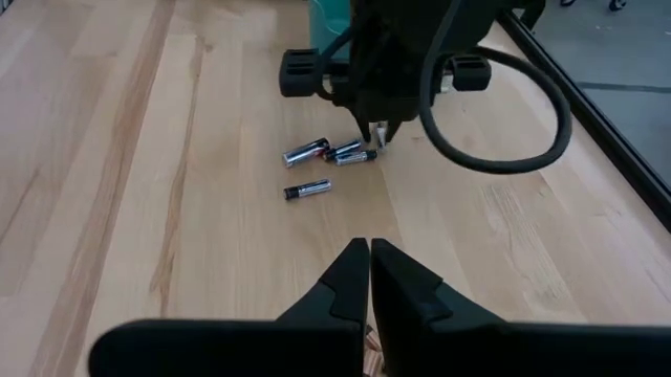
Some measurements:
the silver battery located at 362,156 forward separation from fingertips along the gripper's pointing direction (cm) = 24
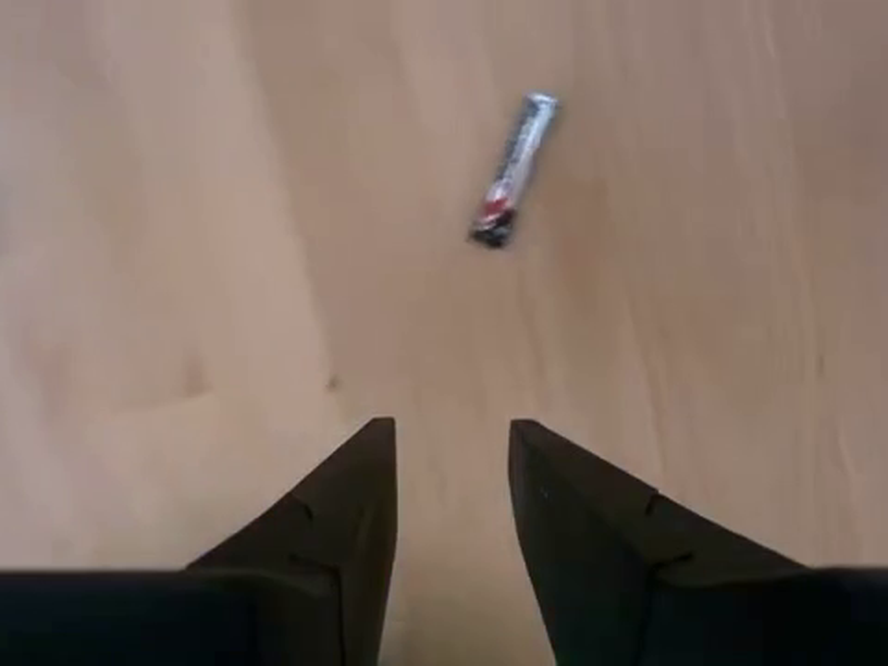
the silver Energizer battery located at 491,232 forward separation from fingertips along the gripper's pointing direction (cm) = 8
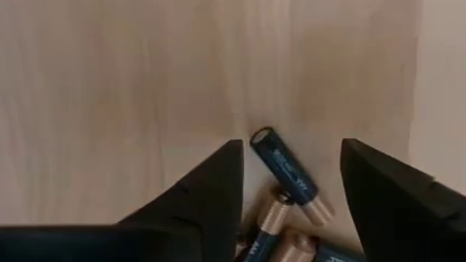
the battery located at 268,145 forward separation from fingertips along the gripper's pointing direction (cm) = 1
